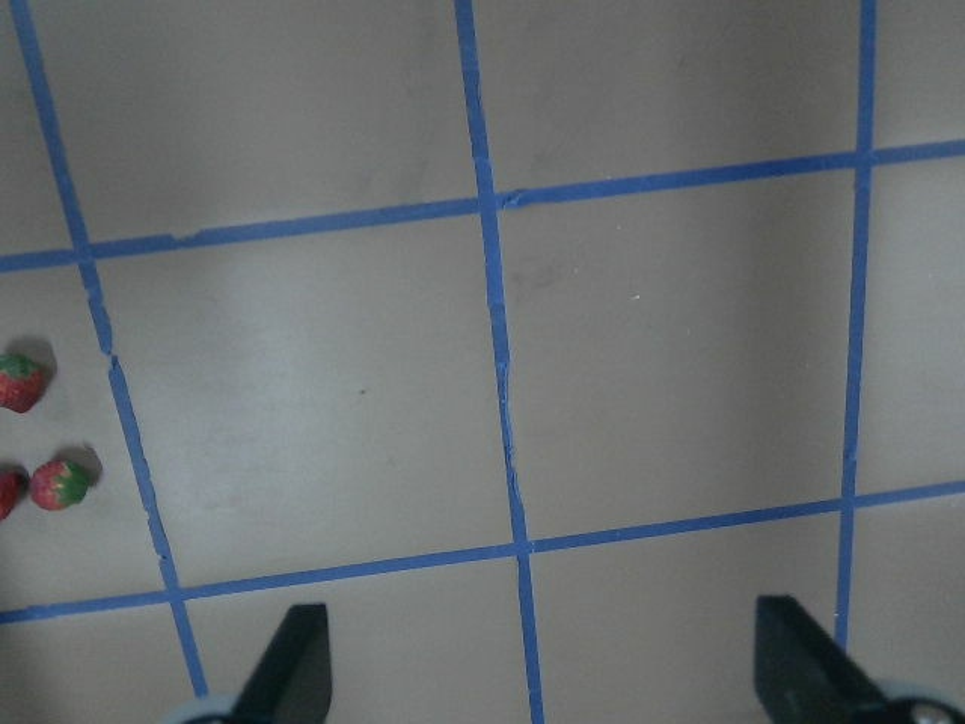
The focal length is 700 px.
Lateral shift needed to align the end effector with the strawberry at (21, 376)? (in cm) -> 28.8 to the left
How far forward of the tool tip is the strawberry at (21, 376), along the tool axis? (in cm) -> 25.2
Tool frame: the strawberry at (21, 376)'s up/down offset from the tool axis? (in cm) -> 2.5 up
